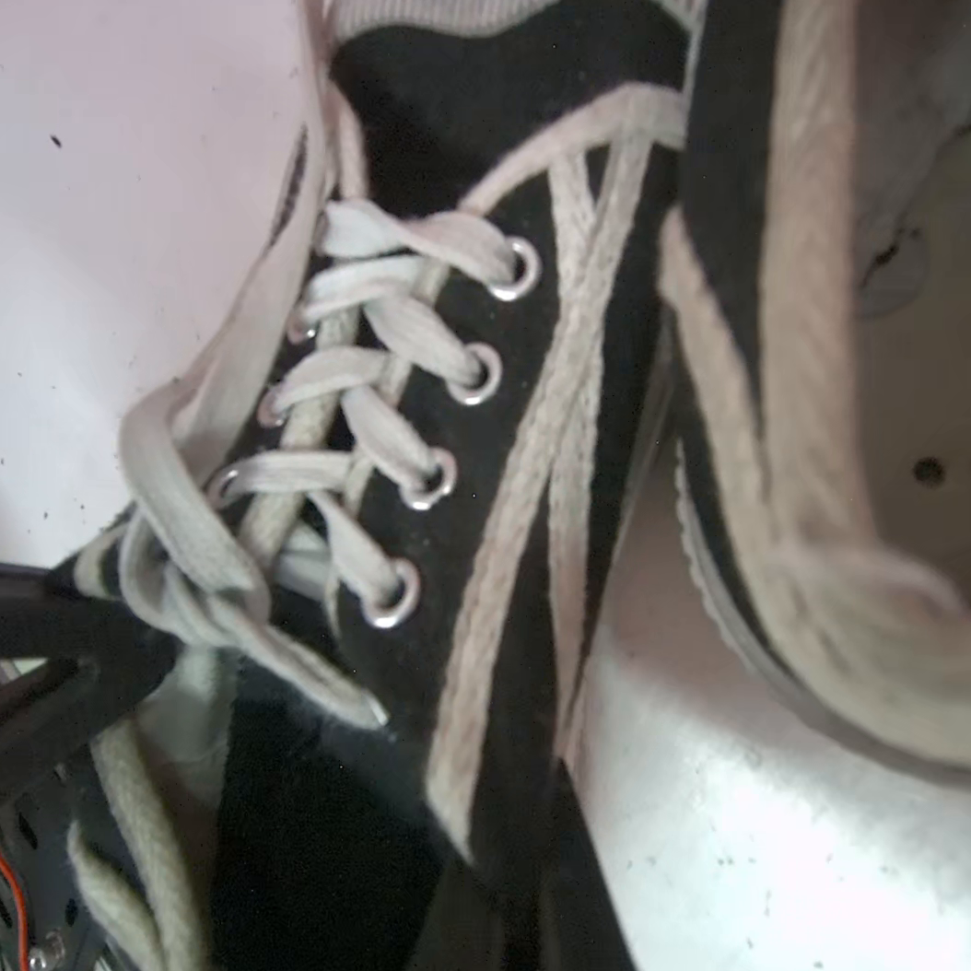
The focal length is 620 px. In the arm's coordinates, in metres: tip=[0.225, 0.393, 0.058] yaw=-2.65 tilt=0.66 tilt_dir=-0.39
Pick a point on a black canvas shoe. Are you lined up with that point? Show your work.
Black canvas shoe: at (490, 462)
Spot straight below the gripper: (630, 690)
Offset right in the image ≈ -0.001 m
Offset up in the image ≈ 0.047 m
Image right, in the arm's axes = (cos(yaw), sin(yaw)) = (cos(-2.65), sin(-2.65)) = (-0.882, -0.472)
Image up, in the arm's axes = (-sin(yaw), cos(yaw)) = (0.472, -0.882)
Move = offset right × image right + offset up × image up = -0.001 × (-0.882, -0.472) + 0.047 × (0.472, -0.882) = (0.023, -0.041) m
New position = tip + move = (0.225, 0.393) + (0.023, -0.041) = (0.248, 0.352) m
Length of the move = √(0.023² + (-0.041)²) = 0.047 m
Lined up (within 0.02 m)? 0.047 ≥ 0.02, so no
